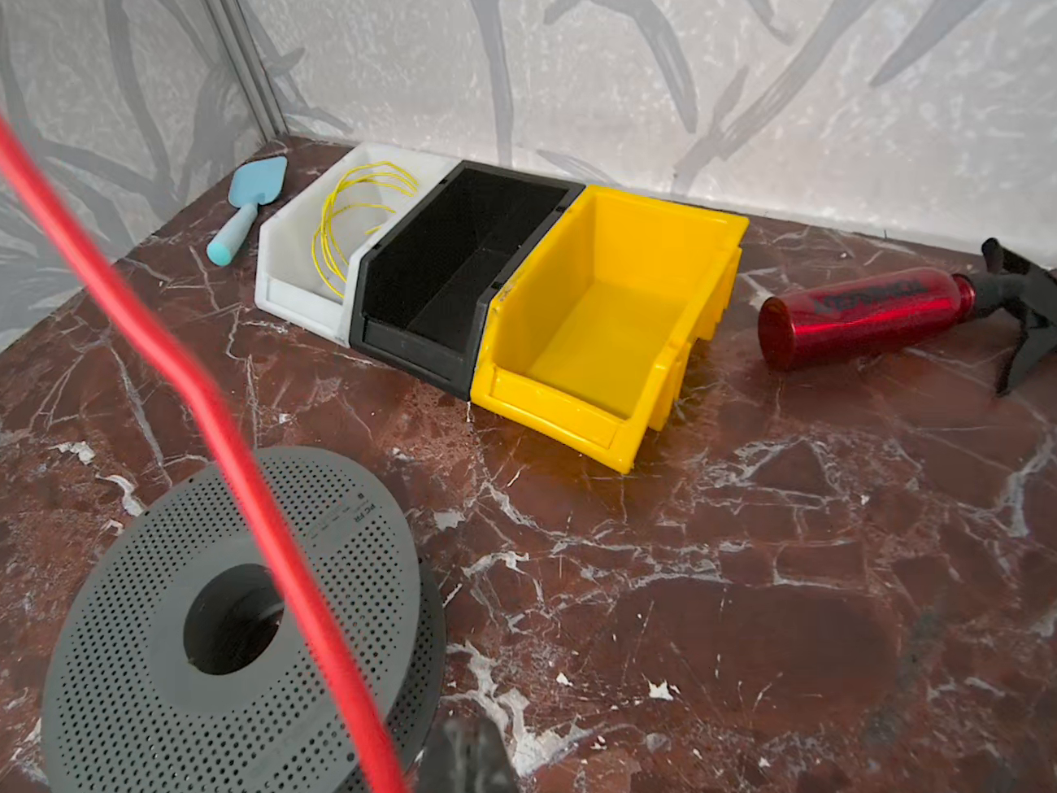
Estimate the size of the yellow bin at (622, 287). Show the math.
Actual size ≈ 18.6 cm
Edge pixels: (548, 434), (657, 200)
Size in the image = √((657 − 548)² + (434 − 200)²) = 258 px
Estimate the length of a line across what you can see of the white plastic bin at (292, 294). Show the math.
Actual size ≈ 18.8 cm
Edge pixels: (284, 318), (389, 145)
Size in the image = √((389 − 284)² + (318 − 145)²) = 202 px
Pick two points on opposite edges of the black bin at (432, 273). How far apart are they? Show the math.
Actual size ≈ 18.8 cm
Edge pixels: (394, 366), (502, 168)
Size in the image = √((502 − 394)² + (366 − 168)²) = 226 px
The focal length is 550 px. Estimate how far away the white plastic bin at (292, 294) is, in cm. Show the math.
Distance from the camera = focal length × actual size ÷ size in the image = 550 × 18.8 ÷ 202 = 51.2 cm
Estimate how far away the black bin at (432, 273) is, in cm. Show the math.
Distance from the camera = focal length × actual size ÷ size in the image = 550 × 18.8 ÷ 226 = 45.8 cm
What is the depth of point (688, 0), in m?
0.449
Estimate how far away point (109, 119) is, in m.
0.665
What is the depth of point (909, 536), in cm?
30.9
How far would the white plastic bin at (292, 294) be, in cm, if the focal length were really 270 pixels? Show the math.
Distance from the camera = focal length × actual size ÷ size in the image = 270 × 18.8 ÷ 202 = 25.1 cm
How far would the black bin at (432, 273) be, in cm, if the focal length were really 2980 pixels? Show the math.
Distance from the camera = focal length × actual size ÷ size in the image = 2980 × 18.8 ÷ 226 = 247.9 cm
